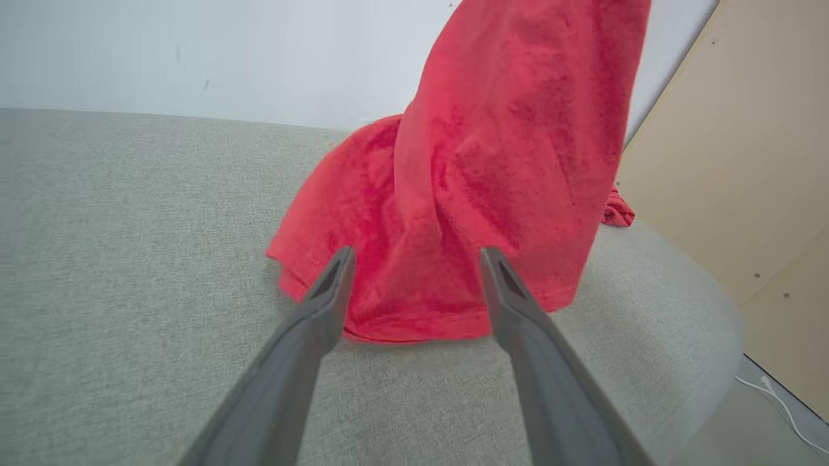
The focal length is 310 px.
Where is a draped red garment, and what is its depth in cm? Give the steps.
Position in the image: (478, 195)
Opposite edges: (410, 103), (592, 241)
Size in pixels = sqrt((592 - 410)**2 + (241 - 103)**2) = 228 px
True size ~ 14.4 cm
Distance from the camera = focal length * true size / size in pixels = 310 * 14.4 / 228 = 19.6 cm
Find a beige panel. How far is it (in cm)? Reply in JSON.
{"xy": [745, 161], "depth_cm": 77.1}
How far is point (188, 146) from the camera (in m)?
0.28
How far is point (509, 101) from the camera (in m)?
0.17
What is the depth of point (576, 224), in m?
0.19
